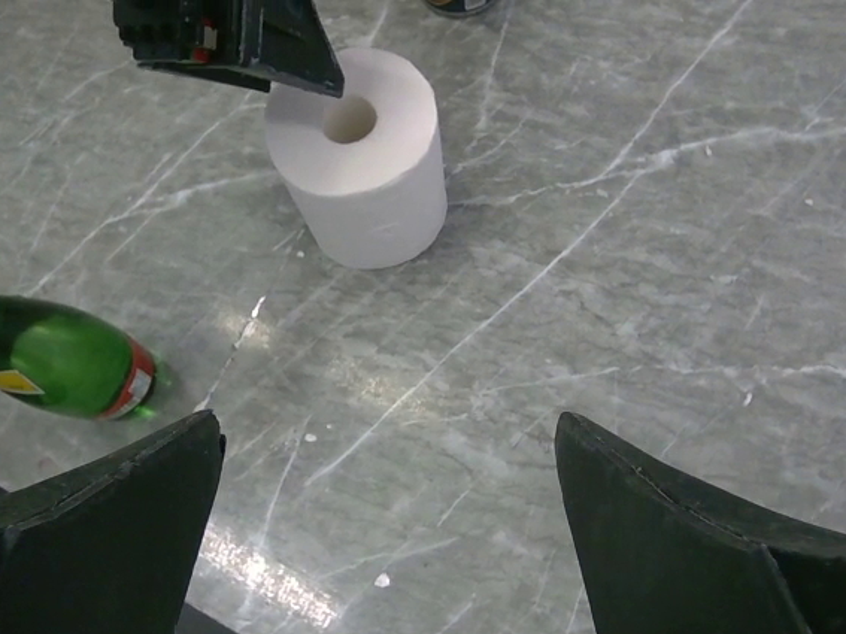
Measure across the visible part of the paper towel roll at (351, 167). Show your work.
True size ≈ 9.7 cm
Endpoints: (295, 197), (437, 123)
Size in the image = √((437 − 295)² + (197 − 123)²) = 160 px
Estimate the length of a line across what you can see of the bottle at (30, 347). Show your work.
True size ≈ 5.8 cm
Endpoints: (18, 398), (42, 301)
Size in the image = √((42 − 18)² + (398 − 301)²) = 100 px
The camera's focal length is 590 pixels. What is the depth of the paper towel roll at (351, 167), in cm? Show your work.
Depth = focal length × true size ÷ size in the image = 590 × 9.7 ÷ 160 = 35.8 cm
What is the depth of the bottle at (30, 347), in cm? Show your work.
Depth = focal length × true size ÷ size in the image = 590 × 5.8 ÷ 100 = 34.2 cm
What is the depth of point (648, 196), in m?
0.427
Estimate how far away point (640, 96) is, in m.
0.452
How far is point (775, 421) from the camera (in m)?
0.371
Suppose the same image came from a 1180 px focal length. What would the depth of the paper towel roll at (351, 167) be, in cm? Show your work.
Depth = focal length × true size ÷ size in the image = 1180 × 9.7 ÷ 160 = 71.5 cm
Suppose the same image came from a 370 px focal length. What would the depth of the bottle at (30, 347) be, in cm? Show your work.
Depth = focal length × true size ÷ size in the image = 370 × 5.8 ÷ 100 = 21.5 cm
